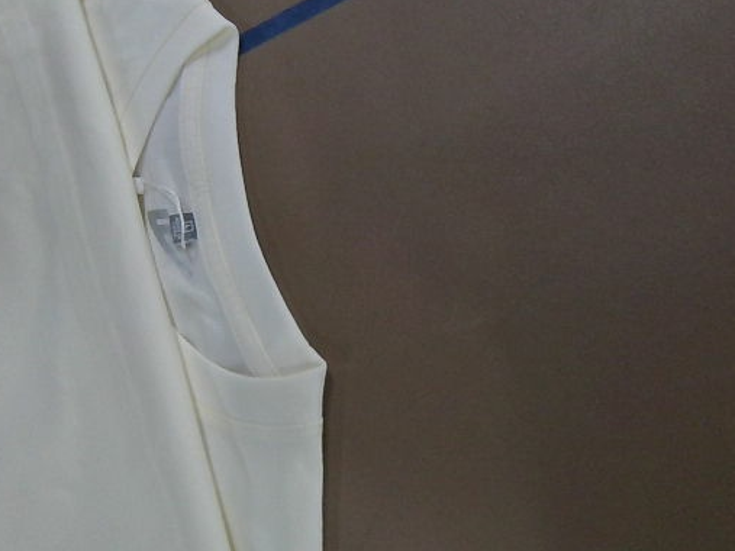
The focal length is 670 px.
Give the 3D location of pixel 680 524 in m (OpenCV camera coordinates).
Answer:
(0.107, 0.085, 0.225)

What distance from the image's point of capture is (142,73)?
0.33 meters

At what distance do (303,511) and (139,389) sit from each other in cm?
9.6

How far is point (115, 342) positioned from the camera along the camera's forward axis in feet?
1.05

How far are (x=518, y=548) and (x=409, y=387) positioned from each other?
0.07m

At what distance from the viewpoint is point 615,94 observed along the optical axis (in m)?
0.25

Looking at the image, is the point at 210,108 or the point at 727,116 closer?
the point at 727,116

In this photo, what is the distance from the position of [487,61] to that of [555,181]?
0.06 m

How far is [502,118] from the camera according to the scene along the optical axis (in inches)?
10.45

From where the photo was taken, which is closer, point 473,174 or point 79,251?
point 473,174

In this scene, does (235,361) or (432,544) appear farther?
(235,361)

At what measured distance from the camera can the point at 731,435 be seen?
222mm

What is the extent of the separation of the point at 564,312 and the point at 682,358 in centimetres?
4.3

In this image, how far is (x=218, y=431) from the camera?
11.69 inches

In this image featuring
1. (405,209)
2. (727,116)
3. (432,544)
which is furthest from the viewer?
(405,209)

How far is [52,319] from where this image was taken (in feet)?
1.10

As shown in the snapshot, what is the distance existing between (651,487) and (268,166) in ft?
0.67

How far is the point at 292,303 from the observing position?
292mm

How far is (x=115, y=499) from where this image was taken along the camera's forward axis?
31.2cm

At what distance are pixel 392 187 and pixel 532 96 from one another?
0.07 metres

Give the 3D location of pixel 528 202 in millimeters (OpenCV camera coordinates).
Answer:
(63, -29, 258)

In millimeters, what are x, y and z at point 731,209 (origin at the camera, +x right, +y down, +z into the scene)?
(128, -23, 230)

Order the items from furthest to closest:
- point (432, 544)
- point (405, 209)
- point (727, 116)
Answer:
1. point (405, 209)
2. point (432, 544)
3. point (727, 116)
